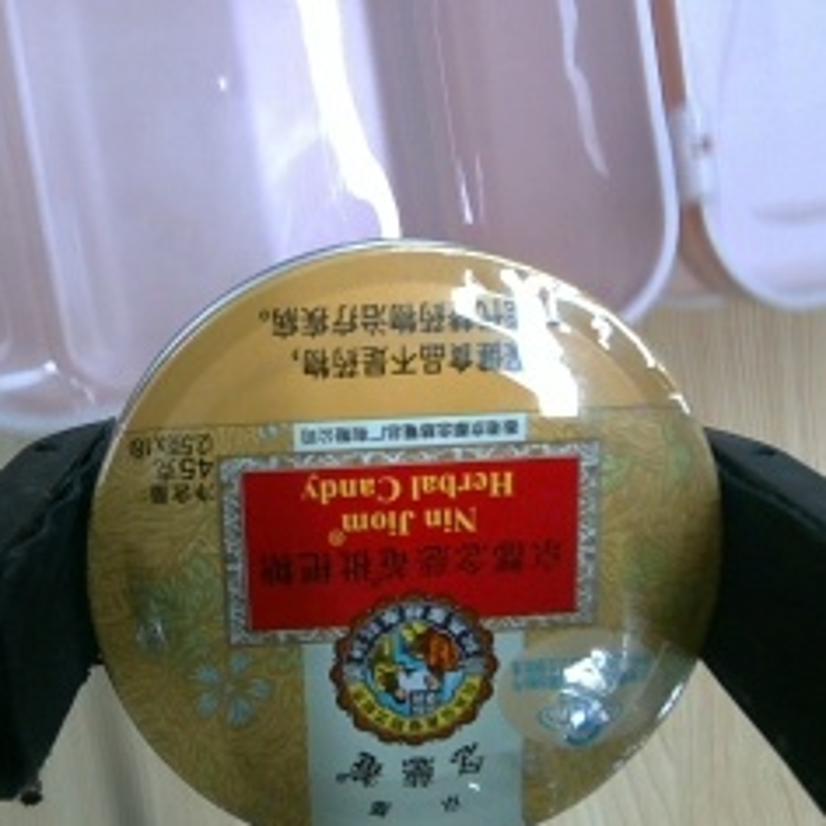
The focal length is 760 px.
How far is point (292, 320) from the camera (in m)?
0.069
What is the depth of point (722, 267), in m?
0.182
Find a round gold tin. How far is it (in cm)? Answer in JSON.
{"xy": [404, 526], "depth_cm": 7.2}
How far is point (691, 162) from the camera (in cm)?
16.6
